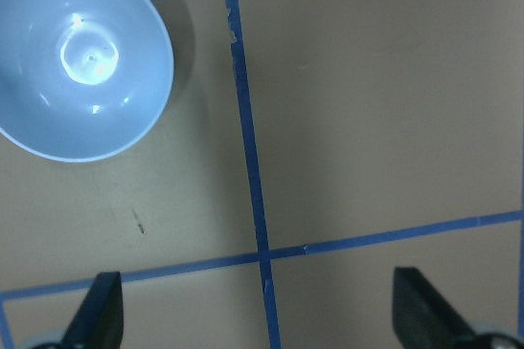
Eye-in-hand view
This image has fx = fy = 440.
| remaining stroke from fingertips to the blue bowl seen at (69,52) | 196 mm |
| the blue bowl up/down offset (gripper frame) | up: 90 mm |
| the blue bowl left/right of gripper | left |
